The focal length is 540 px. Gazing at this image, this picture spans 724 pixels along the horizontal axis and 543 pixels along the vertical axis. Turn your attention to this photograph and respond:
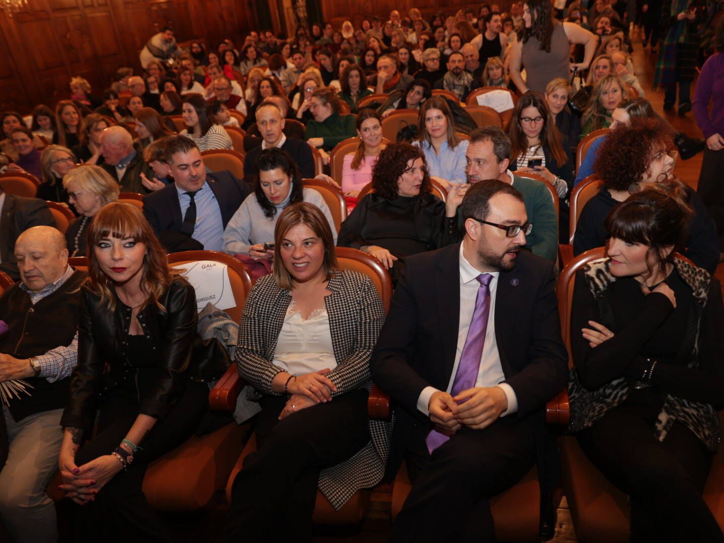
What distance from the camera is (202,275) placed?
7.92ft

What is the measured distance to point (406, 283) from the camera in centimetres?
204

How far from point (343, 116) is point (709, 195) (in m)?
3.13

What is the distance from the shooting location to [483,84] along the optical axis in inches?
253

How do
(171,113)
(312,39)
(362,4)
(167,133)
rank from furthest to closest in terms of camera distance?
(362,4) > (312,39) > (171,113) > (167,133)

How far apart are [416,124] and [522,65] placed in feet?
5.96

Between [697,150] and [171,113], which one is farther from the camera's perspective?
[171,113]

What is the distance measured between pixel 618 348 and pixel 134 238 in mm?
1803

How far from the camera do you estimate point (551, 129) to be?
3690mm

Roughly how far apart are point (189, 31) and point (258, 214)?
13.1 metres

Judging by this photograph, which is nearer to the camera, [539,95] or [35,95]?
[539,95]

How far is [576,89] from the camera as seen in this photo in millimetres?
5415

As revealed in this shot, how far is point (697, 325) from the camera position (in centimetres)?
181

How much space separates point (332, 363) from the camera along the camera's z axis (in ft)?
7.02

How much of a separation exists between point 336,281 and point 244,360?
1.54ft

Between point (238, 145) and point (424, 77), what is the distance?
2940 mm

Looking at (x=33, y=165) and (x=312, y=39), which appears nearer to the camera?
(x=33, y=165)

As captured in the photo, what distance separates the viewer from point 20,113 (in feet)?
31.0

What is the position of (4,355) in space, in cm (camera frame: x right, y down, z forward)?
(-141, 33, 217)

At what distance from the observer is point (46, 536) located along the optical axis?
1984 mm

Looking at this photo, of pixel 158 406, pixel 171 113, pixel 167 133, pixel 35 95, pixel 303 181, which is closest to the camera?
pixel 158 406

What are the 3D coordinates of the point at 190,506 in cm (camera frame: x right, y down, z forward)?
(-59, 81, 189)

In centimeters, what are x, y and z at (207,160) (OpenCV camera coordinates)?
(-117, -84, 413)
